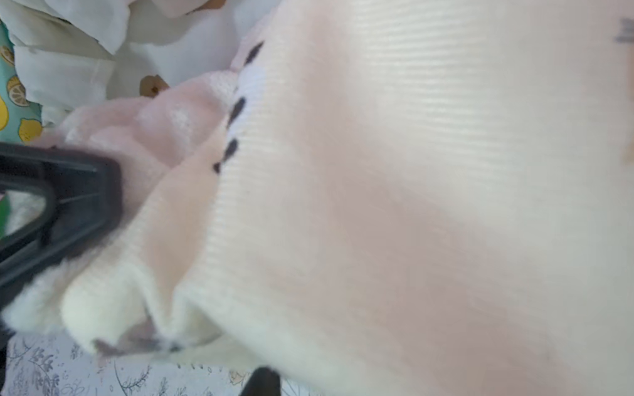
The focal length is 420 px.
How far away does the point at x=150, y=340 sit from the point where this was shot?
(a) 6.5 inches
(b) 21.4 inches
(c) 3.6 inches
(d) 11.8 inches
(c) 3.6 inches
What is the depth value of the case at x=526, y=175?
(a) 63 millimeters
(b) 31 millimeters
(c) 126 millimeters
(a) 63 millimeters
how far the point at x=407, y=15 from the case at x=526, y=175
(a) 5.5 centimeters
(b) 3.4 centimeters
(b) 3.4 centimeters
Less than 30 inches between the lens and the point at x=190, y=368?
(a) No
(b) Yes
(b) Yes
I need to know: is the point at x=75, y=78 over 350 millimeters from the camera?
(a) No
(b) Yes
(a) No
